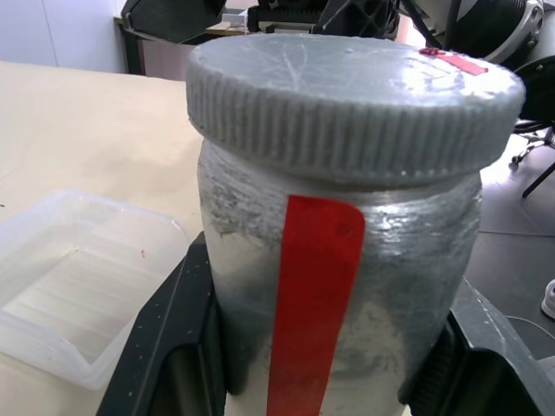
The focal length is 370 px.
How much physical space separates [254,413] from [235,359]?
1.2 cm

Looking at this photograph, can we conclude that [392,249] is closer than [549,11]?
Yes

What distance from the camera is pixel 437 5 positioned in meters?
0.243

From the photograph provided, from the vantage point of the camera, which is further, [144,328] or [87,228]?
[87,228]

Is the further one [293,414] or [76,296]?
[76,296]

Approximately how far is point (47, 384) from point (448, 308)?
0.753 feet

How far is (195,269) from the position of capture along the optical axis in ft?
0.230

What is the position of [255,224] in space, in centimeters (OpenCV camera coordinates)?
(-0.3, 0.3, 5.6)

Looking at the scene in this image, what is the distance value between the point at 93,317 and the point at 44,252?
8.6cm

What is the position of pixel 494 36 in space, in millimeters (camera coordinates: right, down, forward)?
(151, -120, 252)

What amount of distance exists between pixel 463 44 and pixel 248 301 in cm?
27.3

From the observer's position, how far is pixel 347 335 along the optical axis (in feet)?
0.183

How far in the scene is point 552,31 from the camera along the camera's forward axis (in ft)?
0.846

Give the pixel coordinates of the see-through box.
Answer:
[70,286]

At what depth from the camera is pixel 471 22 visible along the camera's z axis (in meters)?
0.246

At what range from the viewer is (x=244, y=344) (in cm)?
6.2

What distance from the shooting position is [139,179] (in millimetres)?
406

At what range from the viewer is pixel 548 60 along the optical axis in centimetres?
25.4
